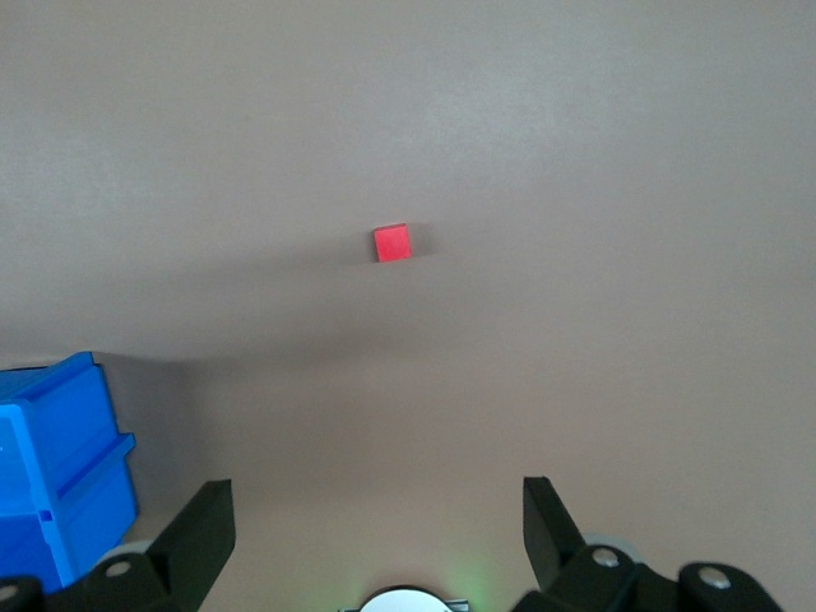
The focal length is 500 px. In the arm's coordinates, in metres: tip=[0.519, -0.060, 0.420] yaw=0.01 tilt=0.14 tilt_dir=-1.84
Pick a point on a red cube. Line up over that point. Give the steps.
Red cube: at (392, 244)
Spot straight below the gripper: (411, 269)
Error right in the image ≈ -0.021 m
Error up in the image ≈ 0.032 m
Image right, in the arm's axes = (cos(yaw), sin(yaw)) = (cos(0.01), sin(0.01)) = (1.000, 0.010)
Image up, in the arm's axes = (-sin(yaw), cos(yaw)) = (-0.010, 1.000)
Move = error right * image right + error up * image up = -0.021 * (1.000, 0.010) + 0.032 * (-0.010, 1.000) = (-0.021, 0.032) m
New position = tip + move = (0.519, -0.060) + (-0.021, 0.032) = (0.498, -0.028) m
Length of the move = sqrt((-0.021)^2 + 0.032^2) = 0.038 m
Lined up before moving (within 0.02 m)? 0.038 >= 0.02, so no
